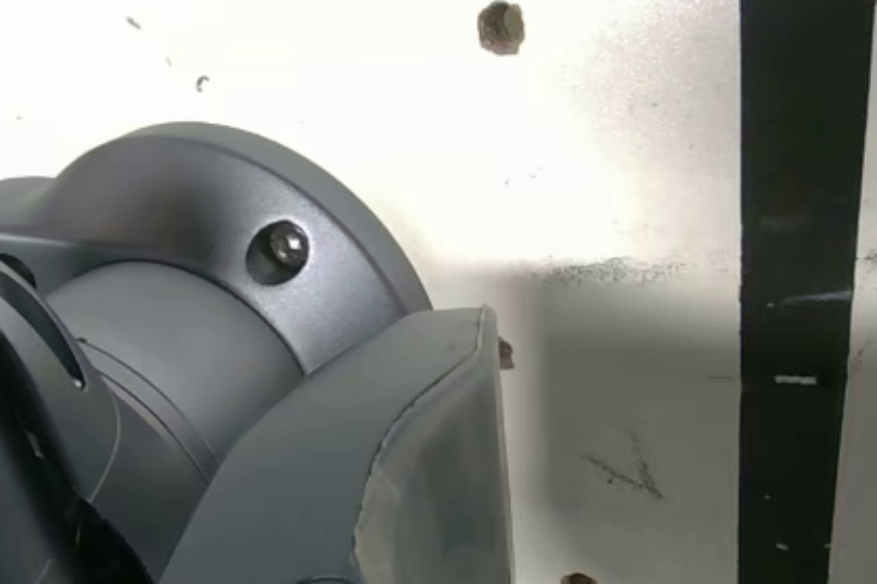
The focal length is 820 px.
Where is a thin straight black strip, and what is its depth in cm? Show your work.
Position in the image: (798, 266)
Edge pixels: (742, 258), (854, 267)
Size in the image = sqrt((854 - 742)^2 + (267 - 258)^2) = 112 px
True size: about 2.0 cm
Depth = focal length * true size / size in the image = 820 * 2.0 / 112 = 14.6 cm
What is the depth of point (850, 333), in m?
0.15
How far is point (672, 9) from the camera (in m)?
0.13
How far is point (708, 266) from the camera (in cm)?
15.5
